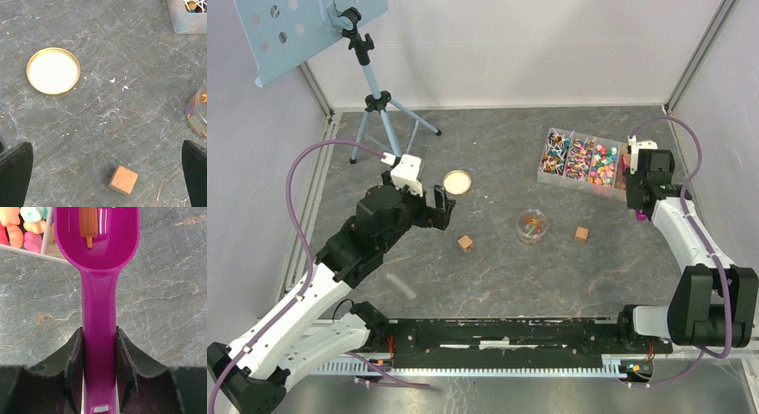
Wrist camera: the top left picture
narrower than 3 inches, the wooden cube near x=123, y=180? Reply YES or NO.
YES
